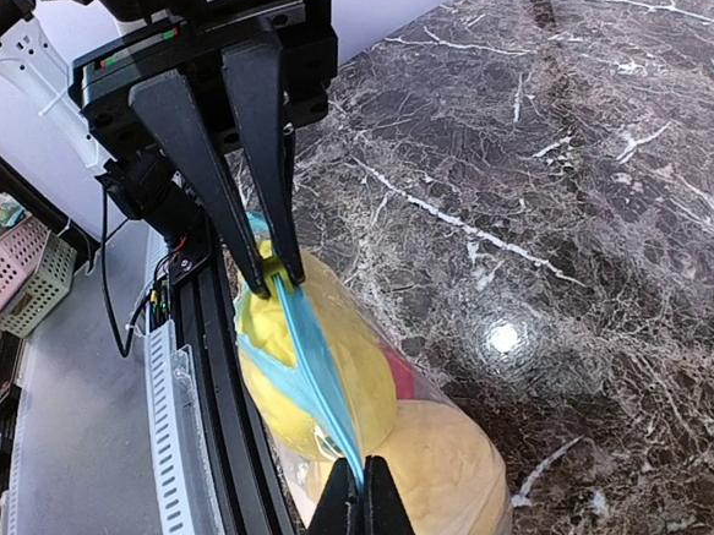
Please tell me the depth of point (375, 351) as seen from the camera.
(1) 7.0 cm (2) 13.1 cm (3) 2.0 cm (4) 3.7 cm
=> 2
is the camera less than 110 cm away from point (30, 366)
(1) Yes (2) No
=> 1
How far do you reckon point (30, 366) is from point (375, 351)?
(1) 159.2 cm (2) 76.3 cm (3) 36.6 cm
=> 2
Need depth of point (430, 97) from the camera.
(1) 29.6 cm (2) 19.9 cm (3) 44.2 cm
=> 3
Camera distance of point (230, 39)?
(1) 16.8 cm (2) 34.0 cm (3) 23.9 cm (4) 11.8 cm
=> 4
